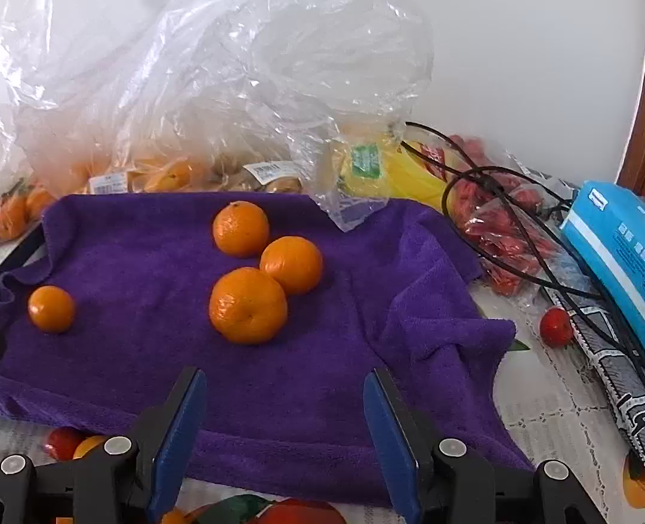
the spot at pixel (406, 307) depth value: 8 in.
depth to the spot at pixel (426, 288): 8 in.
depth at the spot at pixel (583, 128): 15 in.
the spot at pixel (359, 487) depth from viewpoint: 5 in.
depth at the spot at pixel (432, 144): 14 in.
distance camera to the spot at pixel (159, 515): 2 in.
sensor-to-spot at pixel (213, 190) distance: 12 in.
